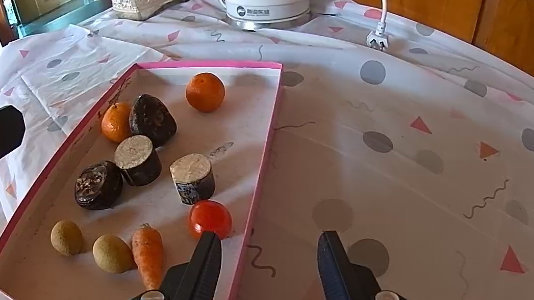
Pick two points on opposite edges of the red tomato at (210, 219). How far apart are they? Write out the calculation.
Physical size ~ 2.9 cm
Edges: (188, 219), (231, 220)
Apparent size = sqrt((231 - 188)**2 + (220 - 219)**2) = 43 px
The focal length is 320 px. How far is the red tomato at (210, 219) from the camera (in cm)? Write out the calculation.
Depth = focal length * physical size / apparent size = 320 * 2.9 / 43 = 21.6 cm
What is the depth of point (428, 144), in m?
0.28
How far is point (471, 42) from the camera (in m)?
0.41
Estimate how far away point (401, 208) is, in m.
0.23
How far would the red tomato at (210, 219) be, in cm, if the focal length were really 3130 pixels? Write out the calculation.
Depth = focal length * physical size / apparent size = 3130 * 2.9 / 43 = 211.1 cm
